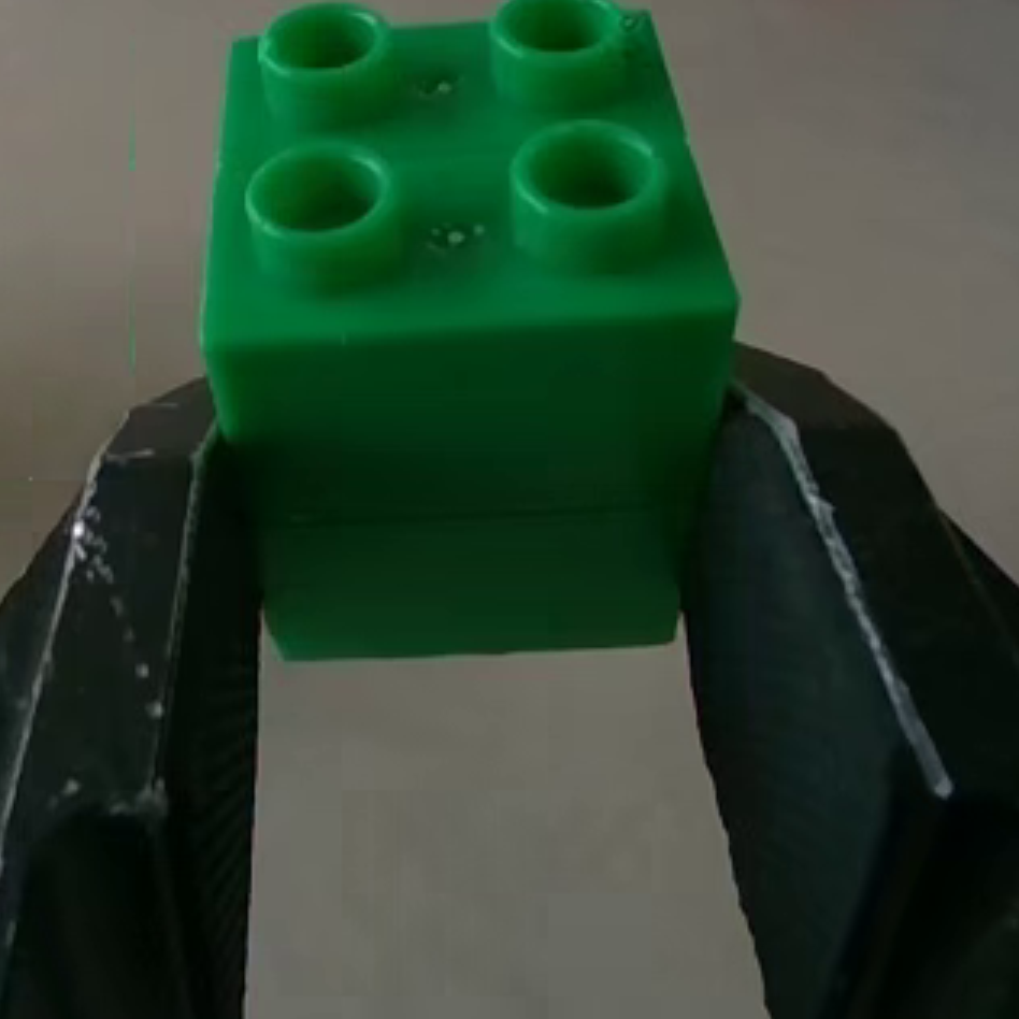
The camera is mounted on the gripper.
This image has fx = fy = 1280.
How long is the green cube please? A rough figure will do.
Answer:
45 millimeters
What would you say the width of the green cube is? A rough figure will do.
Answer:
32 millimeters
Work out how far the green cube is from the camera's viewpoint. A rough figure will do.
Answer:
75 millimeters
